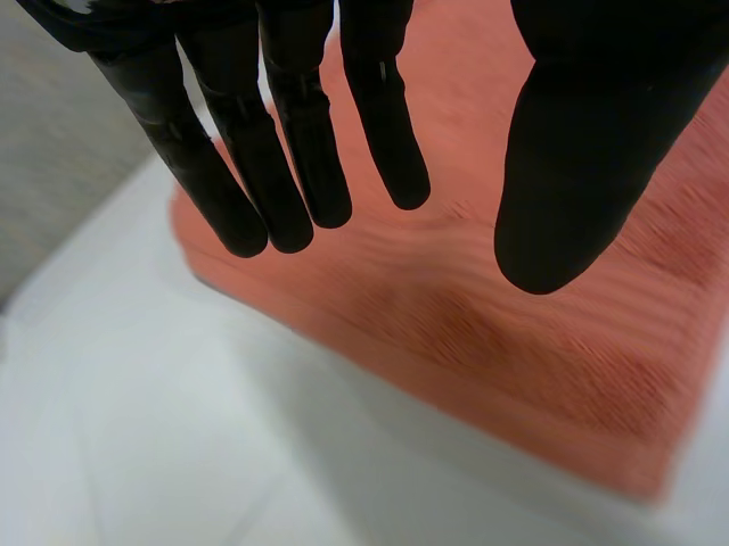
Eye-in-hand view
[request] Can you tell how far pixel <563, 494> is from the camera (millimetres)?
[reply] Measured from the camera, pixel <563, 494> is 150 millimetres away.
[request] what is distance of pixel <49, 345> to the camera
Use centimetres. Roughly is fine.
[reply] Measured from the camera, pixel <49, 345> is 40 centimetres away.
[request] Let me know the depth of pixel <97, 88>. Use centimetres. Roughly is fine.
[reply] The distance between the lens and pixel <97, 88> is 55 centimetres.
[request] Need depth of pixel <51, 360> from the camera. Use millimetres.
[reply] Along the camera's viewing axis, pixel <51, 360> is 377 millimetres out.
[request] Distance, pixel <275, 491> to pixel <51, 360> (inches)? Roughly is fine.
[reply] Pixel <51, 360> lies at a distance from pixel <275, 491> of about 12 inches.
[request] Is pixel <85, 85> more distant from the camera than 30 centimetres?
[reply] Yes
